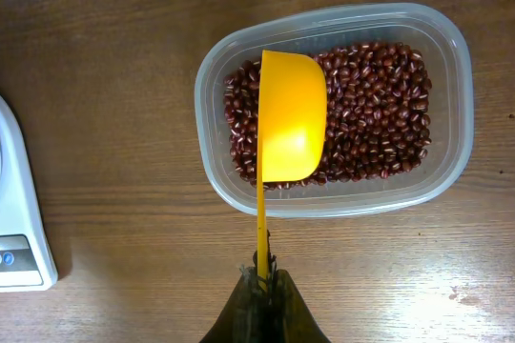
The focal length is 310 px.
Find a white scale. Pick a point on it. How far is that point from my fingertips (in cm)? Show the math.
Where the fingertips would meet: pixel (270, 284), depth ≈ 9.5 cm
White scale: pixel (11, 267), depth ≈ 29.8 cm
Forward = object depth - fingertip depth = 29.8 - 9.5 = 20.3 cm
Right of the fingertips ≈ -25.2 cm
Down from the fingertips ≈ 5.9 cm
Total distance = √(forward² + right² + down²) = √(20.3² + (-25.2)² + 5.9²) = 32.9 cm
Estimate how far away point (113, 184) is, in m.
0.289
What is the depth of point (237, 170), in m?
0.219
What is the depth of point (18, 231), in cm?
28.7
